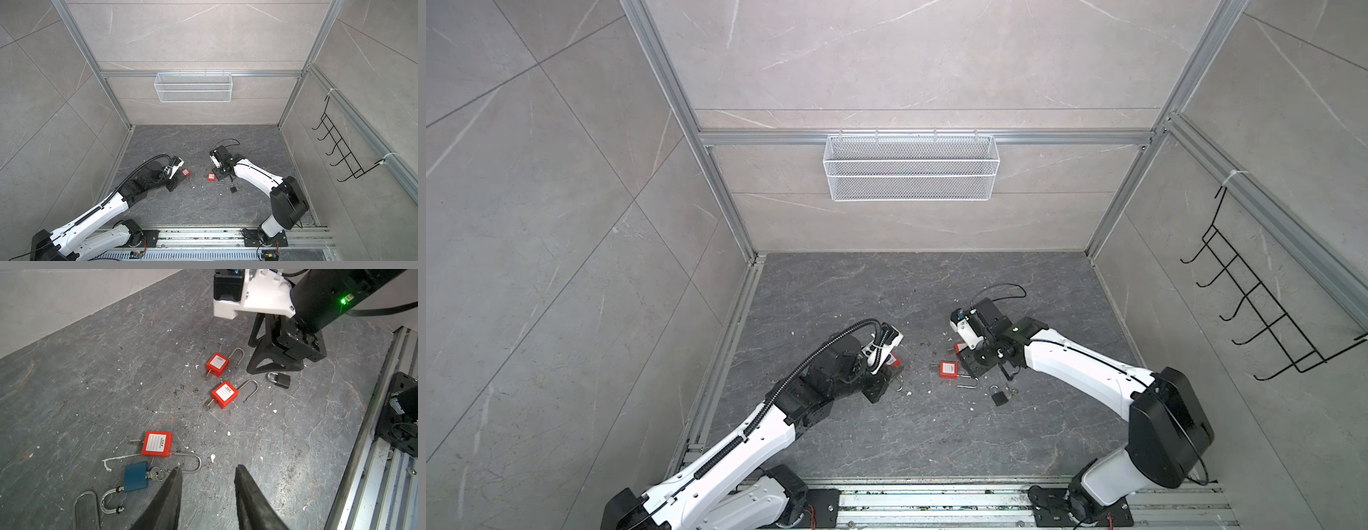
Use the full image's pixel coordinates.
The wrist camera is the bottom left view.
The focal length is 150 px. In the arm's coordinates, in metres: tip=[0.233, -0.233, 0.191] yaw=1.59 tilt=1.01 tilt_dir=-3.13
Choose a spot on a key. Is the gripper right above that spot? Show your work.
Key: pixel (154, 474)
Where the gripper would land: (205, 483)
Gap right in the image ≈ -0.085 m
Gap up in the image ≈ 0.013 m
Image right, in the arm's axes = (cos(yaw), sin(yaw)) = (cos(1.59), sin(1.59)) = (-0.019, 1.000)
Image up, in the arm's axes = (-sin(yaw), cos(yaw)) = (-1.000, -0.019)
Move = gap right * image right + gap up * image up = -0.085 * (-0.019, 1.000) + 0.013 * (-1.000, -0.019) = (-0.011, -0.085) m
New position = tip + move = (0.233, -0.233) + (-0.011, -0.085) = (0.222, -0.318) m
Distance to move = sqrt((-0.011)^2 + (-0.085)^2) = 0.086 m
Lined up (within 0.02 m)? 0.086 >= 0.02, so no
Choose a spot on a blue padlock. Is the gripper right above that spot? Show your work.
Blue padlock: pixel (135, 476)
Where the gripper would land: (205, 483)
Gap right in the image ≈ -0.112 m
Gap up in the image ≈ 0.009 m
Image right, in the arm's axes = (cos(yaw), sin(yaw)) = (cos(1.59), sin(1.59)) = (-0.019, 1.000)
Image up, in the arm's axes = (-sin(yaw), cos(yaw)) = (-1.000, -0.019)
Move = gap right * image right + gap up * image up = -0.112 * (-0.019, 1.000) + 0.009 * (-1.000, -0.019) = (-0.007, -0.112) m
New position = tip + move = (0.233, -0.233) + (-0.007, -0.112) = (0.226, -0.345) m
Distance to move = sqrt((-0.007)^2 + (-0.112)^2) = 0.112 m
Lined up (within 0.02 m)? 0.112 >= 0.02, so no
